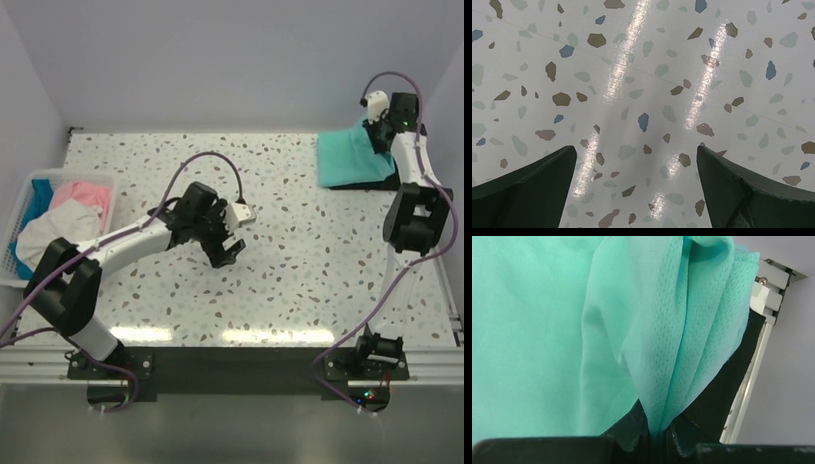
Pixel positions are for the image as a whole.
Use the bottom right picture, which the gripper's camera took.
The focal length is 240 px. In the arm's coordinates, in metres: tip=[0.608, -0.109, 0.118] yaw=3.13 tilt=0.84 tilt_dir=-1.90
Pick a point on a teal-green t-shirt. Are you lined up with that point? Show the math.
Teal-green t-shirt: pixel (690, 342)
Spot straight below the gripper: (635, 384)
Error right in the image ≈ -0.006 m (measured in the arm's xy plane; from this camera angle, the point appears right of the landing spot)
Error up in the image ≈ 0.034 m
Image right, in the arm's axes = (cos(yaw), sin(yaw)) = (cos(3.13), sin(3.13)) = (-1.000, 0.012)
Image up, in the arm's axes = (-sin(yaw), cos(yaw)) = (-0.012, -1.000)
Move = error right × image right + error up × image up = -0.006 × (-1.000, 0.012) + 0.034 × (-0.012, -1.000) = (0.006, -0.034) m
Goal = tip + move = (0.608, -0.109) + (0.006, -0.034) = (0.614, -0.143) m
Distance to move = √(0.006² + (-0.034)²) = 0.035 m
Lined up (within 0.02 m)? 0.035 ≥ 0.02, so no
